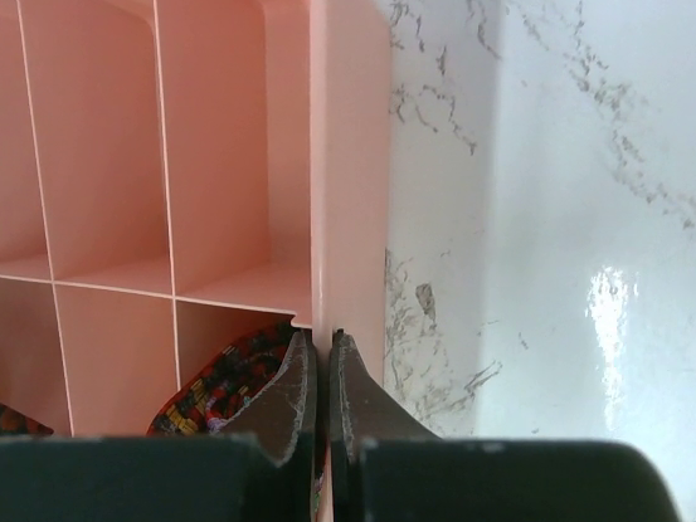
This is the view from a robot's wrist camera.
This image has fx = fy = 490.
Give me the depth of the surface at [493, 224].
about 190 mm
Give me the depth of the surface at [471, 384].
about 204 mm
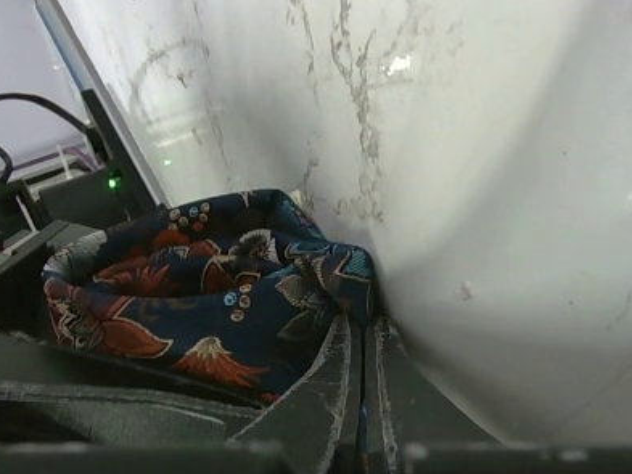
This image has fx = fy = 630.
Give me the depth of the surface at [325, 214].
about 157 mm
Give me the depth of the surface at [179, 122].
about 272 mm
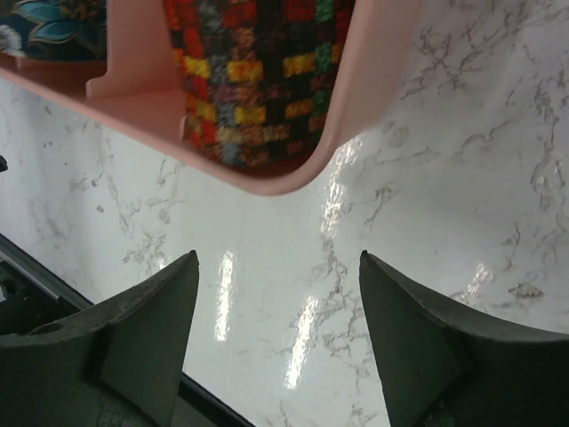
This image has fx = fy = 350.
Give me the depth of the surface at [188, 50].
about 92 mm
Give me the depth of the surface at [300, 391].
about 266 mm
